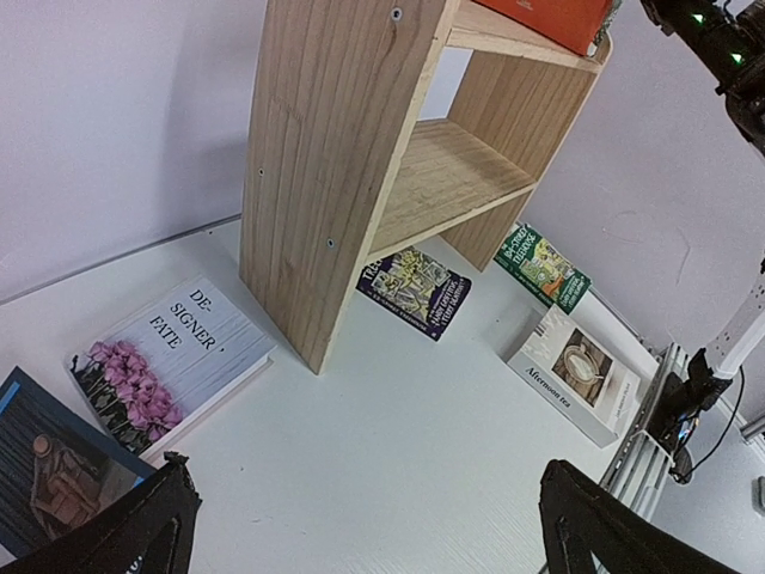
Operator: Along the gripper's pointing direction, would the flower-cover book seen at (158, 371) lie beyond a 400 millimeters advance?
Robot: Nope.
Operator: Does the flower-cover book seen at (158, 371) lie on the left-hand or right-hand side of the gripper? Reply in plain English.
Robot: Left, no doubt.
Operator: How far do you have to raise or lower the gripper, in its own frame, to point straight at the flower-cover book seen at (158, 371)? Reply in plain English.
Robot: Shift 181 millimeters down.
